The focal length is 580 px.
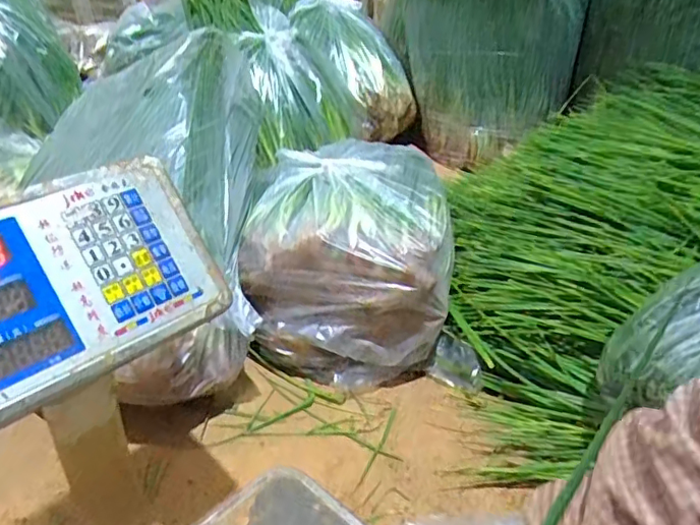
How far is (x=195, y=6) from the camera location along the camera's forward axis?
1.22 metres

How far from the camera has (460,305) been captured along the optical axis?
860 mm

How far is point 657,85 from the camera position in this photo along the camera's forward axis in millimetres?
1117

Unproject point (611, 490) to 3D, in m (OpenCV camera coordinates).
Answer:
(0.133, 0.116, 0.294)

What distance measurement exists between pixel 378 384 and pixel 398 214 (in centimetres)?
24.2

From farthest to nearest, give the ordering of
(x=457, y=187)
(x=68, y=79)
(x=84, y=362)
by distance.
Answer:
(x=68, y=79)
(x=457, y=187)
(x=84, y=362)

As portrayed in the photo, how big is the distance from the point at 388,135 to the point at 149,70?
2.447ft

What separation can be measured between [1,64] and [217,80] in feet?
2.10

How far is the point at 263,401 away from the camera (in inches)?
31.48

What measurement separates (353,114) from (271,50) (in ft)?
0.95

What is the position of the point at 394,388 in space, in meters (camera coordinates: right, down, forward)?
(0.063, 0.178, 0.820)

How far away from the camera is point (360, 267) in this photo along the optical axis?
28.84 inches

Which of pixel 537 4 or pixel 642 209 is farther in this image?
pixel 537 4

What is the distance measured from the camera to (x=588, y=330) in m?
0.77

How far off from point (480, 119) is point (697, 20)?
0.46m

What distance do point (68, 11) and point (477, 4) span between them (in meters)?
1.76

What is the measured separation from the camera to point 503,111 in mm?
1291

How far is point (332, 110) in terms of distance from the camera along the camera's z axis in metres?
1.16

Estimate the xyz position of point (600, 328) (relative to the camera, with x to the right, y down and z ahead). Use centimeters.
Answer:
(33.2, 8.7, 76.8)

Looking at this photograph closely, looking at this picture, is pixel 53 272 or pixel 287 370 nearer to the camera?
pixel 53 272

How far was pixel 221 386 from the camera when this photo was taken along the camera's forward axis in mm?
738

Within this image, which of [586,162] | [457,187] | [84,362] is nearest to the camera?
[84,362]

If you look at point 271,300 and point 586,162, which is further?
point 586,162
